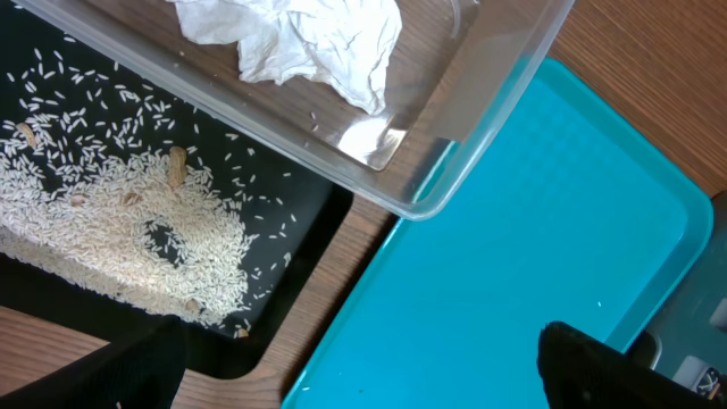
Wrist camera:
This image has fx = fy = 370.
<question>Please estimate the fingertips' distance from the white napkin at 324,40. Tell me briefly.</question>
<answer>Estimated at 9.0 inches.</answer>
